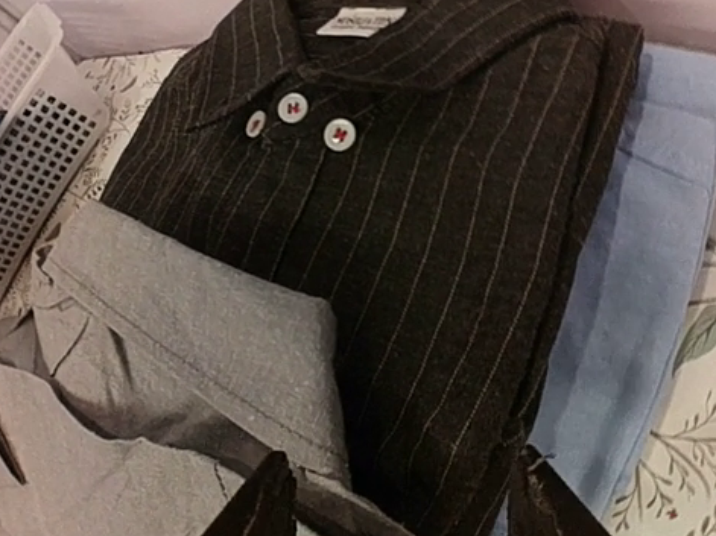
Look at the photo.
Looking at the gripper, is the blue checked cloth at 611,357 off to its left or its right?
Confirmed: right.
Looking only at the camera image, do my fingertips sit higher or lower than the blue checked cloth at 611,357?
The fingertips are lower in the camera image.
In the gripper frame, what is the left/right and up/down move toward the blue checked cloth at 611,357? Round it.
Move 7 cm right and 2 cm down.
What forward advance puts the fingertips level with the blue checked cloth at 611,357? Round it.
Close to 5 cm.
